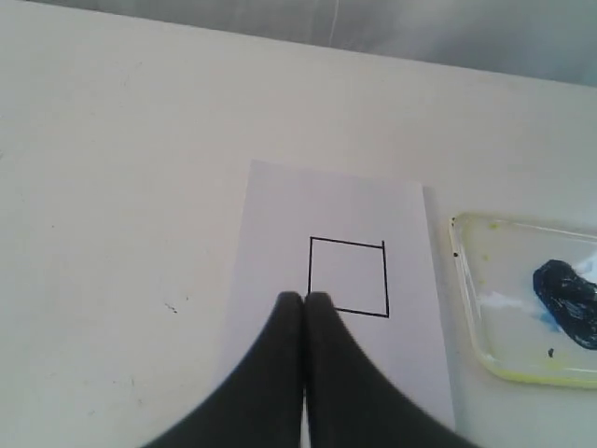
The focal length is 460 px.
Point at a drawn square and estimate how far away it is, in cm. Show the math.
Pixel: (347, 276)
Opposite edges: (309, 271), (385, 282)
Span in pixels = √((385 − 309)² + (282 − 271)²) = 77 px
True span ≈ 8.1 cm
Distance = focal length × true span ÷ span in pixels = 460 × 8.1 ÷ 77 = 48.4 cm
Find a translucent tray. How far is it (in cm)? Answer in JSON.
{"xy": [471, 318], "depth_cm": 46.7}
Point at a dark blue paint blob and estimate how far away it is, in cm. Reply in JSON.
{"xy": [568, 302], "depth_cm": 49.2}
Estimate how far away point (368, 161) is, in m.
0.581
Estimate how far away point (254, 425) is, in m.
0.064
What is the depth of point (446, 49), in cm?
78.3
